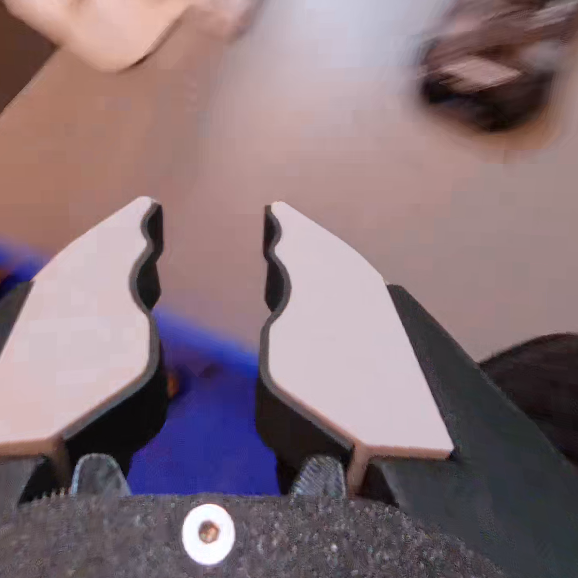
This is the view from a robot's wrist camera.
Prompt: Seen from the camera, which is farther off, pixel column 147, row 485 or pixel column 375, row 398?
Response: pixel column 147, row 485

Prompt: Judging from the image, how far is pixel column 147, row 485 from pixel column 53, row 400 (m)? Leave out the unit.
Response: 0.265

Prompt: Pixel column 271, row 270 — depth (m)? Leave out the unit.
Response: 0.102

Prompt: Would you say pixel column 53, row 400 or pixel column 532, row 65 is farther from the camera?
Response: pixel column 532, row 65

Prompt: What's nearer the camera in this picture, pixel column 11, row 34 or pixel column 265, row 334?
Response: pixel column 265, row 334

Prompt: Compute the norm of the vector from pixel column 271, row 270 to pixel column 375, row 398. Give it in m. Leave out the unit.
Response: 0.039

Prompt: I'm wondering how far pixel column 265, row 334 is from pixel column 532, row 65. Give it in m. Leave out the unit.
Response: 0.260

